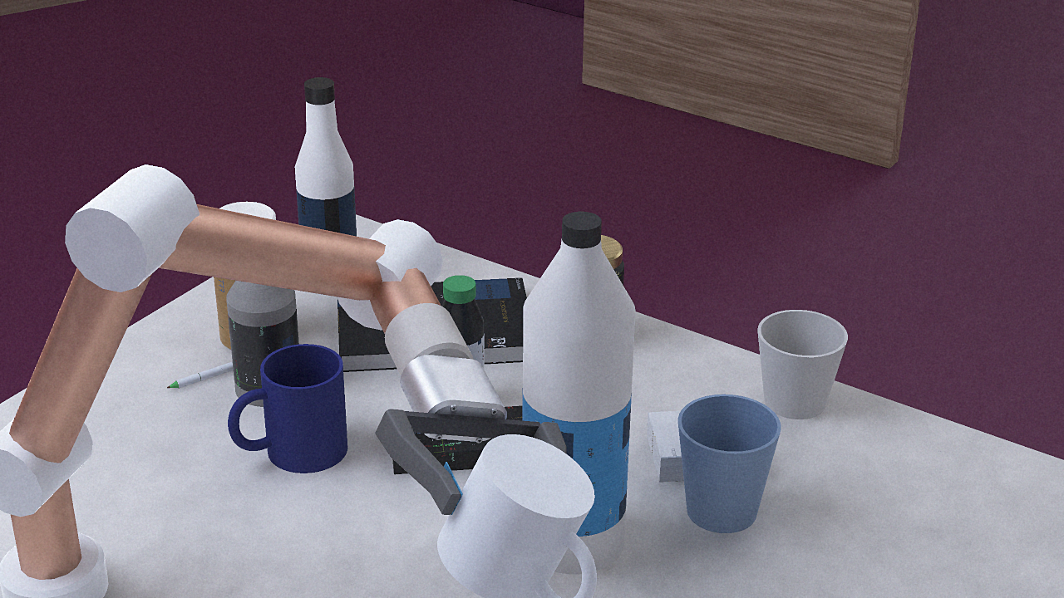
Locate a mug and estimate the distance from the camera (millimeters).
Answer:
[519, 521], 1101 millimeters

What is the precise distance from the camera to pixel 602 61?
12.267 feet

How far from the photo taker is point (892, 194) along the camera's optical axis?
11.001ft

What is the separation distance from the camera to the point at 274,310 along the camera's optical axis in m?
1.56

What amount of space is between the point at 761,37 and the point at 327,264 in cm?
236.4

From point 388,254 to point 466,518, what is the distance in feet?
0.89

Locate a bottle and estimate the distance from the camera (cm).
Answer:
(324,166), 171.2 cm

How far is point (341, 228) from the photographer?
175.0cm

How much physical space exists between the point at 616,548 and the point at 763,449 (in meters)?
0.15

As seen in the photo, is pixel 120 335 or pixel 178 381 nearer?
pixel 120 335

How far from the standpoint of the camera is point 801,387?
5.159ft

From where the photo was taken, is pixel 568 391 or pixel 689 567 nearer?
pixel 568 391

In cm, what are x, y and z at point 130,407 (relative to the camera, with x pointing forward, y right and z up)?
(160.6, -38.2, -10.3)

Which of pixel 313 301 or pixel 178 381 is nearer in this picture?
pixel 178 381

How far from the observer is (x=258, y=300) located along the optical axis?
1.55 metres

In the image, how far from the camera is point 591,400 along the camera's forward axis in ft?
4.32

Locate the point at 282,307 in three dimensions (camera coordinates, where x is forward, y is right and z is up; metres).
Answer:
(1.562, -0.232, -0.008)

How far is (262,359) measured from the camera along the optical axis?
158.0cm

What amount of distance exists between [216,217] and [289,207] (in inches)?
83.21
